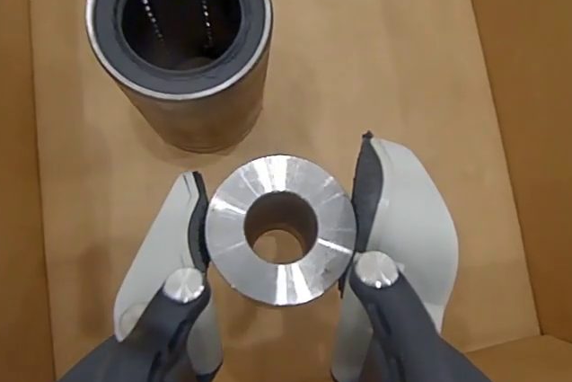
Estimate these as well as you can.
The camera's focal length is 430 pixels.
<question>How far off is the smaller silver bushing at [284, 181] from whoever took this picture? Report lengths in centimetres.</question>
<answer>11.4</answer>
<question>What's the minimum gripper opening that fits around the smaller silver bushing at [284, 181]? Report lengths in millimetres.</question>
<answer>38</answer>
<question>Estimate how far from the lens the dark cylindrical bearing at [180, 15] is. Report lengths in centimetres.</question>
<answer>14.1</answer>
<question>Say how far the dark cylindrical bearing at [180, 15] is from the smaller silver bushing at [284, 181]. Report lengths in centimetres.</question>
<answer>7.0</answer>
